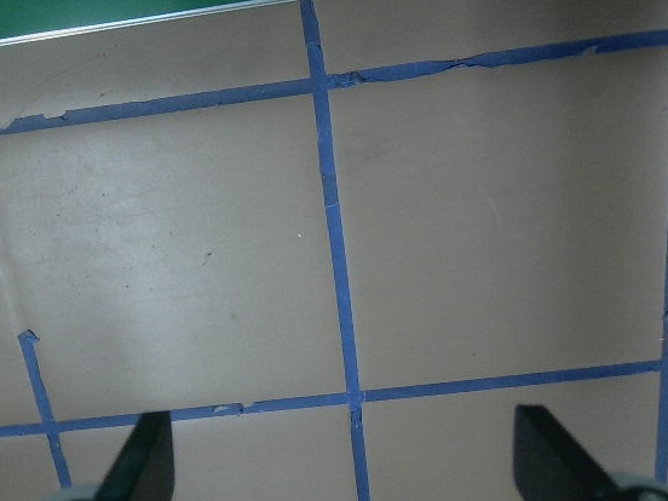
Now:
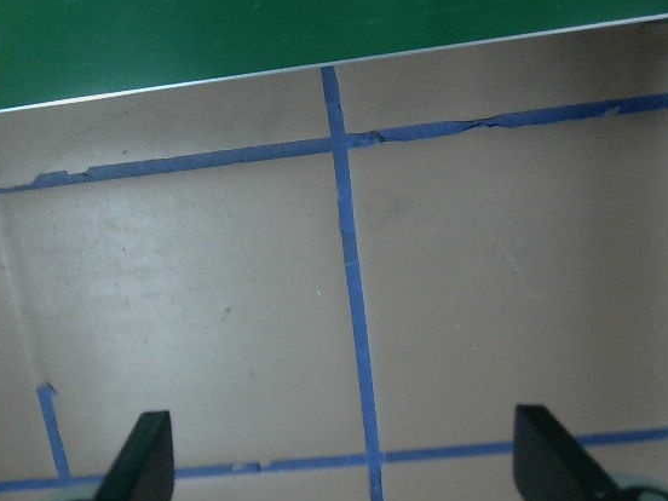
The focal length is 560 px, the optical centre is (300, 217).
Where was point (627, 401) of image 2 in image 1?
[599, 338]
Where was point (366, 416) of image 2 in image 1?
[347, 357]
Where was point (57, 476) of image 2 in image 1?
[41, 421]
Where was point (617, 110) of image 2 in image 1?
[595, 49]
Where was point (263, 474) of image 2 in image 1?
[245, 415]
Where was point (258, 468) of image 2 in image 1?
[240, 409]
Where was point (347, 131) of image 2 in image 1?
[328, 71]
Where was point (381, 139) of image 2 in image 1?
[362, 80]
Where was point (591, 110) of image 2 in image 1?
[569, 50]
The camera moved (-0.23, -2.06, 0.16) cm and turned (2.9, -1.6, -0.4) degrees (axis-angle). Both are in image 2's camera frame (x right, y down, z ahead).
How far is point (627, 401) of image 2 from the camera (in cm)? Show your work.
Same point in image 1: (599, 338)
Lens distortion: small
With the camera's turn undone = (599, 338) rotated by (-2.9, 1.6, 0.4) degrees = (622, 372)
Disparity in y = 372 − 401 = -29 px
Pixels from centre = 372 − 217 = 155 px
Depth = (focal length × move down − pixels from centre × move ahead) / disparity = (560 × (-2.06) − 155 × 0.16) / (-29) = (-1153.6 − 24.8) / (-29) = -1178.4 / (-29) = 40.6 cm
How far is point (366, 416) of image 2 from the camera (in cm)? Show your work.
Same point in image 1: (347, 357)
Lens distortion: small
With the camera's turn undone = (347, 357) rotated by (-2.9, 1.6, 0.4) degrees = (362, 388)
Disparity in y = 388 − 416 = -28 px
Pixels from centre = 388 − 217 = 171 px
Depth = (focal length × move down − pixels from centre × move ahead) / disparity = (560 × (-2.06) − 171 × 0.16) / (-28) = (-1153.6 − 27.36) / (-28) = -1180.96 / (-28) = 42.2 cm
